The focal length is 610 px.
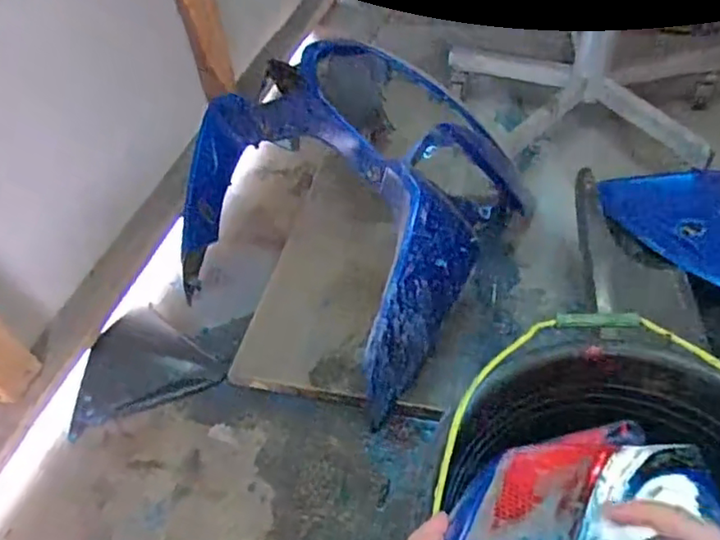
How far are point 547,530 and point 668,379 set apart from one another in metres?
0.27

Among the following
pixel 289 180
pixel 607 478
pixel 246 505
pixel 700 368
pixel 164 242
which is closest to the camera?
pixel 607 478

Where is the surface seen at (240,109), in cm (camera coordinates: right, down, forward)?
(-17.4, -23.2, 88.0)

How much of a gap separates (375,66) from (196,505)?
773 mm

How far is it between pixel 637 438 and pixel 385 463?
0.33 meters

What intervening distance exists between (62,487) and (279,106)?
1.990ft

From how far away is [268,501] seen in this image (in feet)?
2.46

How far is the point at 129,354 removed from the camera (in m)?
0.88

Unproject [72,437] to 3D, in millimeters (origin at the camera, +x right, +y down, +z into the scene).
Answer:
(-388, 227, 824)

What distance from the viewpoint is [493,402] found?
1.737 ft

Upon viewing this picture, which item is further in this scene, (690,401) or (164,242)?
(164,242)

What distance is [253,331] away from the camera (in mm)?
889

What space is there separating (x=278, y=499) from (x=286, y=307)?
29.5cm

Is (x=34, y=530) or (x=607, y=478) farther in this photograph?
(x=34, y=530)

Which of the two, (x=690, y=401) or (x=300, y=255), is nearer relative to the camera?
(x=690, y=401)

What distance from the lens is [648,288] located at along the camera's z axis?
75.6 cm

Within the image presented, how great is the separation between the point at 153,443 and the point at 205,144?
1.372ft

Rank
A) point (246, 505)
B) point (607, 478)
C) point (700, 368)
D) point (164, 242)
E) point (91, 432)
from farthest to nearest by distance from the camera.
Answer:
point (164, 242), point (91, 432), point (246, 505), point (700, 368), point (607, 478)

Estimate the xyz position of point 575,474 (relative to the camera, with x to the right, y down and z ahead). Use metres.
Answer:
(0.144, 0.137, 0.402)

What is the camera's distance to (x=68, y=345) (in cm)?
81.2

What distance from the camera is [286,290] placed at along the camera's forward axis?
0.95 meters

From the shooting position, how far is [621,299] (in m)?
0.75

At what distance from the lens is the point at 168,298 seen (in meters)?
1.01
